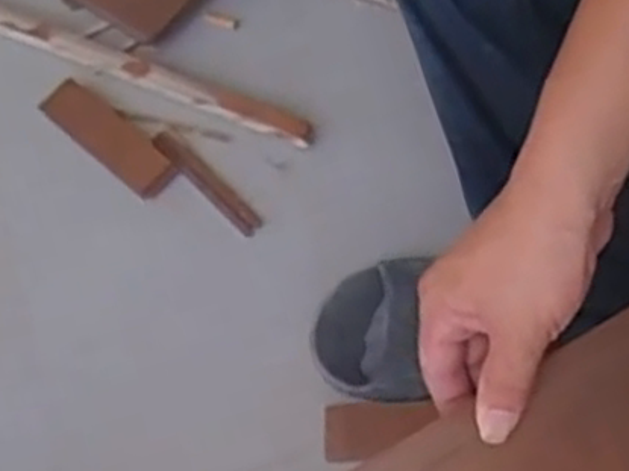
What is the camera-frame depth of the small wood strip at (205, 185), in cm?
87.8
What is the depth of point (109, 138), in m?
0.876
